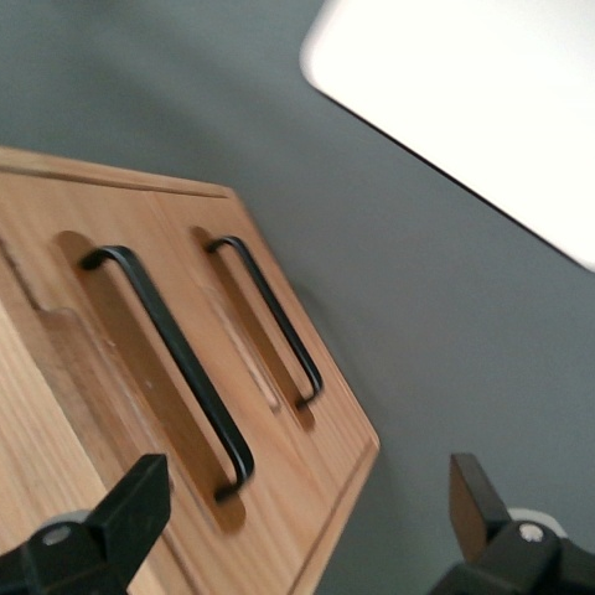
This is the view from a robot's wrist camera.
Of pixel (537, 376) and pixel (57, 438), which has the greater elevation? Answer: pixel (57, 438)
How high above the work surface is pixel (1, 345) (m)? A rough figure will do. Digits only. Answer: 0.34
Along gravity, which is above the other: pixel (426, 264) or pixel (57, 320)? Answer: pixel (57, 320)
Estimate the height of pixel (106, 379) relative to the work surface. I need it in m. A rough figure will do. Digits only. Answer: 0.30
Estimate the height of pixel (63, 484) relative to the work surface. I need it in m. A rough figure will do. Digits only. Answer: 0.34
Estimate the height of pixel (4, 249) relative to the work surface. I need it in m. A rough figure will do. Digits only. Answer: 0.32
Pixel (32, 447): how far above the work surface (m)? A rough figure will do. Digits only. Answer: 0.34
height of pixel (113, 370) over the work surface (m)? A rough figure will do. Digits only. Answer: 0.30
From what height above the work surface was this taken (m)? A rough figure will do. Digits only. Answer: 0.50
